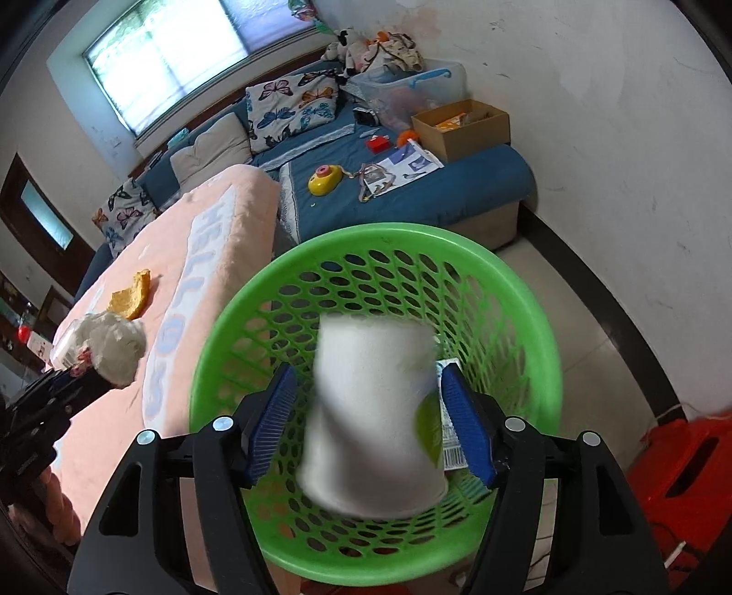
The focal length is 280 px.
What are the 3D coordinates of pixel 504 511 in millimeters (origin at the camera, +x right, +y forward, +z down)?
(30, 42, 47)

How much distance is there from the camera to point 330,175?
0.865 meters

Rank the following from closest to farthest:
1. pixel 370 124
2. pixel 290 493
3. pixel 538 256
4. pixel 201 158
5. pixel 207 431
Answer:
pixel 207 431, pixel 290 493, pixel 538 256, pixel 370 124, pixel 201 158

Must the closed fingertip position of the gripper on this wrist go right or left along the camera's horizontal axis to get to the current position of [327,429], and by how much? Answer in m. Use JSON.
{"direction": "left", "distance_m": 0.019}

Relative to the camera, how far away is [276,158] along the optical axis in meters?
1.289

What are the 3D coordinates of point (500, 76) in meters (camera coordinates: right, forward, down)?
(0.390, 0.579, -0.649)

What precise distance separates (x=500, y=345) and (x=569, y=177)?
0.685 meters

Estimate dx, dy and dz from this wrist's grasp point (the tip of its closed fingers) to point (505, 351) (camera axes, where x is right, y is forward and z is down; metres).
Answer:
(0.100, 0.060, 0.005)

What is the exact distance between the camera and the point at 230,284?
0.282 metres

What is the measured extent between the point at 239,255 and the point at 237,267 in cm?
2.1

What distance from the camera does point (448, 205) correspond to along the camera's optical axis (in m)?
0.710

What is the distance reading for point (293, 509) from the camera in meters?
0.171

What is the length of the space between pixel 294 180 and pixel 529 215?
2.941 ft

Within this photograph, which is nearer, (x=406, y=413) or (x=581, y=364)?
(x=406, y=413)

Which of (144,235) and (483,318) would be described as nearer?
(483,318)

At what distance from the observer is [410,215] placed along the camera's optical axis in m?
0.716

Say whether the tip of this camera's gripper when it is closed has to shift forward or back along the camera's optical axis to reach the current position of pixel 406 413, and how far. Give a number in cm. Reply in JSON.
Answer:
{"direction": "back", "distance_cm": 2.2}

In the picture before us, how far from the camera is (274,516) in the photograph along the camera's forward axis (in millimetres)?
147

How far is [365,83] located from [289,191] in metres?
0.501

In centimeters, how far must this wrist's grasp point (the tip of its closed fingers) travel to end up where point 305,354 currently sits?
19.2

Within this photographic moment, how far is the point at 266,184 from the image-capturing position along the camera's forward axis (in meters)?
0.464

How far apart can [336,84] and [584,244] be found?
1603 mm

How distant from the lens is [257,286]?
0.792 ft

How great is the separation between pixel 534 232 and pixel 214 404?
1037 millimetres

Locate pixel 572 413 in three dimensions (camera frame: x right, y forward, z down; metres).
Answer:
(0.570, 0.585, 0.332)

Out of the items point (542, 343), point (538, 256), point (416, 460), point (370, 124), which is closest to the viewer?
point (416, 460)
